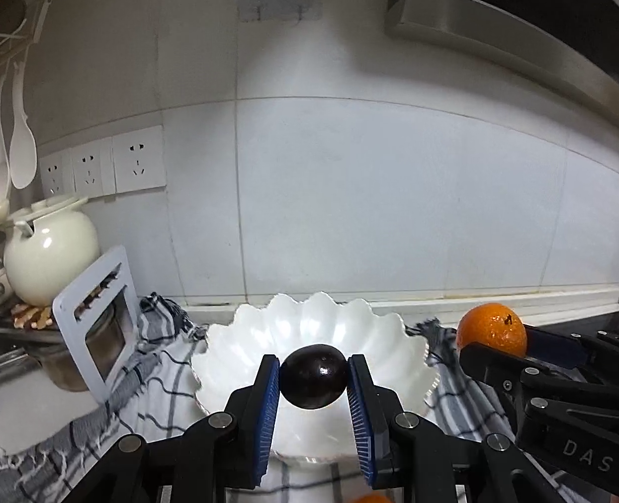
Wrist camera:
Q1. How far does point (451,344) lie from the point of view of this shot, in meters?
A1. 0.395 metres

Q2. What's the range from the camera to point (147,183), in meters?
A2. 0.397 metres

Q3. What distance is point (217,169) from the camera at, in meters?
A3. 0.405 metres

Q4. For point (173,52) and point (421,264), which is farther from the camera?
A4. point (421,264)

